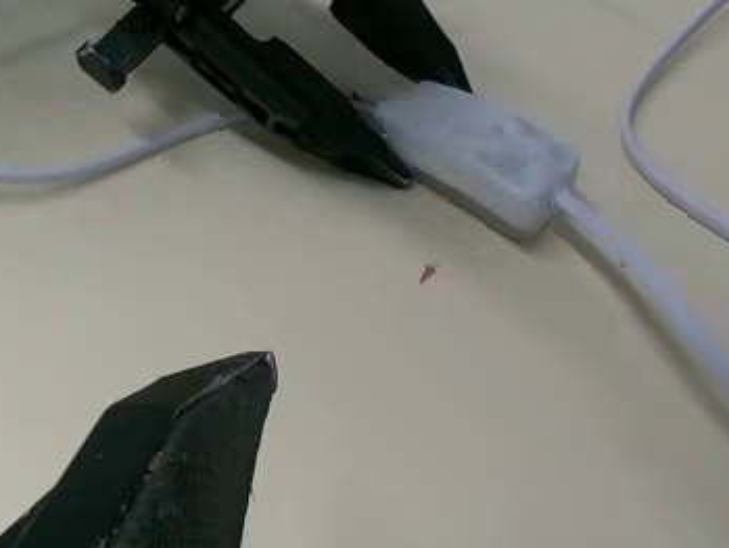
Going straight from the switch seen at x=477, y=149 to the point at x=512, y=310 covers 1.7 inches.
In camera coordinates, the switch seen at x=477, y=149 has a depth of 8.5 inches.
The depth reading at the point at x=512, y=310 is 8.2 inches.
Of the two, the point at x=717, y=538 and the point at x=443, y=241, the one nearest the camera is the point at x=717, y=538.
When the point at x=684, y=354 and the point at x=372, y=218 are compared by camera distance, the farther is the point at x=372, y=218.
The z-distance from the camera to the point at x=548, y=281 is 8.4 inches.
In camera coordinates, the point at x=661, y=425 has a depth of 7.3 inches.
